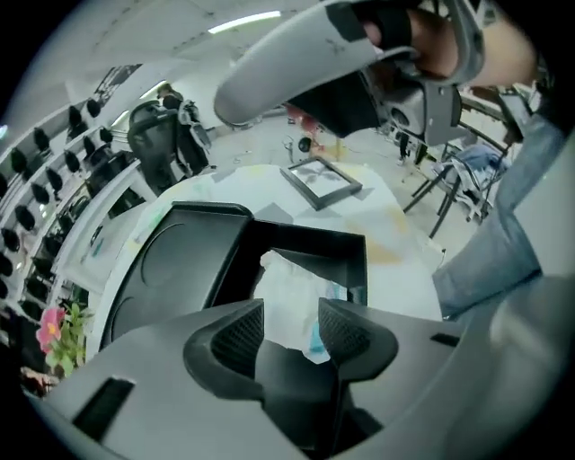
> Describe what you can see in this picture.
A gripper is reaching toward an open black box with a white item in it on a table, with a picture frame, another robotic device near a person's arm, and a room with chairs and shelving in the background.
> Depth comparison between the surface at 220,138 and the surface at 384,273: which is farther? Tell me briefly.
The surface at 220,138, I'd say.
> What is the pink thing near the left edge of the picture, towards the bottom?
It's a pink flower with green leaves.
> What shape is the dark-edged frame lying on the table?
The frame is rectangular.
